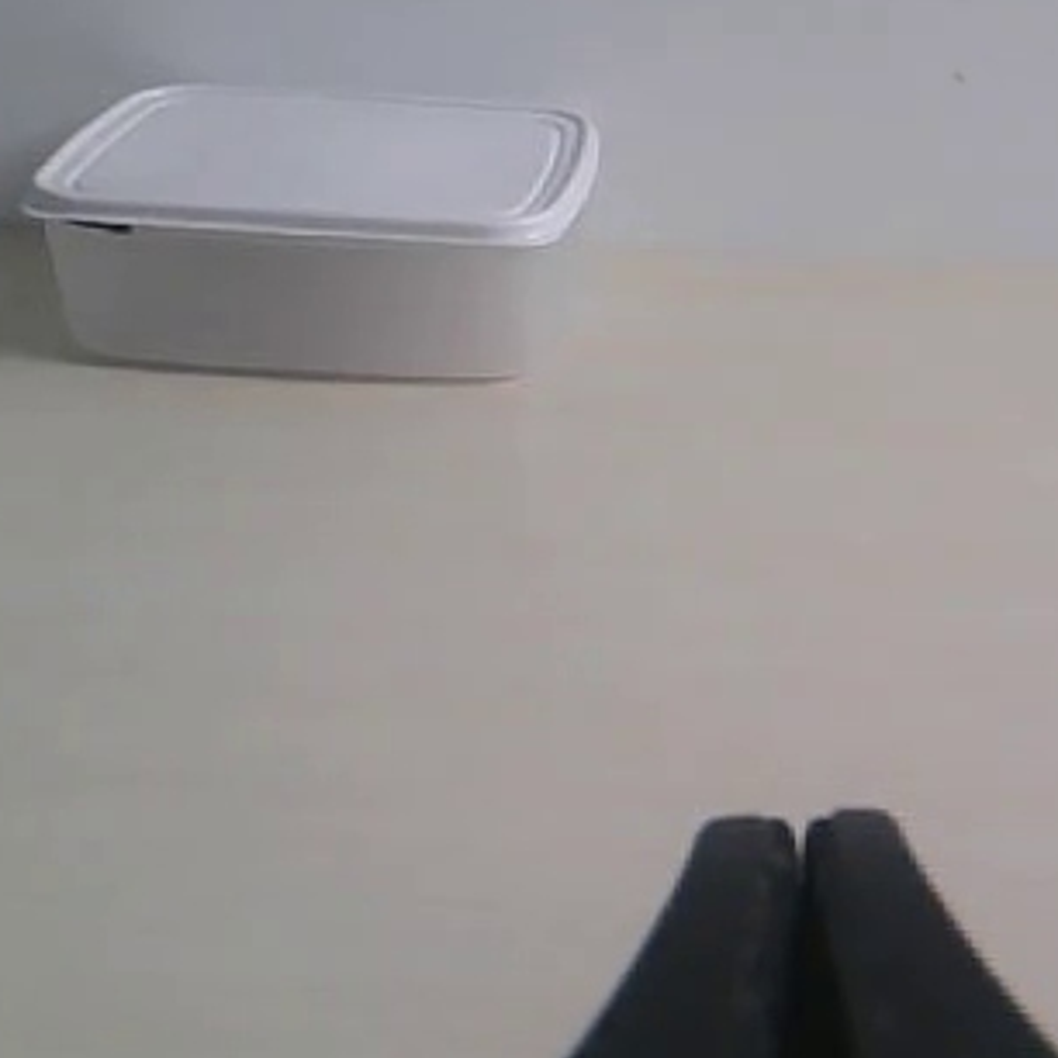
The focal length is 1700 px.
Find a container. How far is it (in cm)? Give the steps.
Pixel: (236, 229)
Opposite edges: (31, 215), (556, 250)
Span in pixels = sqrt((556 - 31)^2 + (250 - 215)^2) = 526 px
Actual span ≈ 17.6 cm
Depth = focal length * actual span / span in pixels = 1700 * 17.6 / 526 = 56.9 cm
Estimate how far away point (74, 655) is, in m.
0.461
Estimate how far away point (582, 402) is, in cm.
59.7
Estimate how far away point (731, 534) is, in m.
0.528
